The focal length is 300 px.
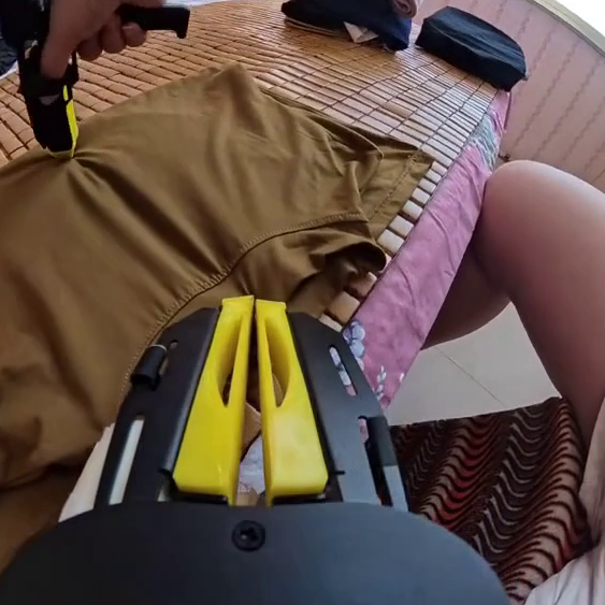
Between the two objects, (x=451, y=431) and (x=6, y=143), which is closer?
(x=6, y=143)

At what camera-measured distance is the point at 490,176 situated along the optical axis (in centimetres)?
33.8

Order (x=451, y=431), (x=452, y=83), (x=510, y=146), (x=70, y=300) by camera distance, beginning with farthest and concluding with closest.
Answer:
(x=510, y=146) → (x=452, y=83) → (x=451, y=431) → (x=70, y=300)

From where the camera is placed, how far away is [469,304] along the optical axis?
0.392m

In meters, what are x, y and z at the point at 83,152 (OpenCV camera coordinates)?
(-0.186, -0.132, 0.198)

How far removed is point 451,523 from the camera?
251mm

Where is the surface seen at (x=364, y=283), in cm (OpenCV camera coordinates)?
(4.0, -1.2, 19.4)

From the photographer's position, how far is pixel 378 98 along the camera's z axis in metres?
0.341

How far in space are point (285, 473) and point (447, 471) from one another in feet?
1.161

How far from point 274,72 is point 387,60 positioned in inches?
10.15

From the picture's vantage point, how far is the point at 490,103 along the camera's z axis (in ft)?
1.495

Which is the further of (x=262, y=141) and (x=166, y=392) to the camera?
(x=262, y=141)

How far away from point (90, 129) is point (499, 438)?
51.5 cm

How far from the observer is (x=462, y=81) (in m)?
0.484

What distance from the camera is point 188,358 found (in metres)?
0.086

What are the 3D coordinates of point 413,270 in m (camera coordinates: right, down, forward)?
(0.083, -0.024, 0.220)

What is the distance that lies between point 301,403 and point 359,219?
0.497 ft

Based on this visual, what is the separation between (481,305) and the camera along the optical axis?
0.384 meters

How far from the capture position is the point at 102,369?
13.5 centimetres

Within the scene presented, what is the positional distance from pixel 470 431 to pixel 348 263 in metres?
0.285

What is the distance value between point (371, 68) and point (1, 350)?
23.00 inches

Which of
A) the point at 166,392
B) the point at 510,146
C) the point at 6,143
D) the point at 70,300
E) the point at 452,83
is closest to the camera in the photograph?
the point at 166,392
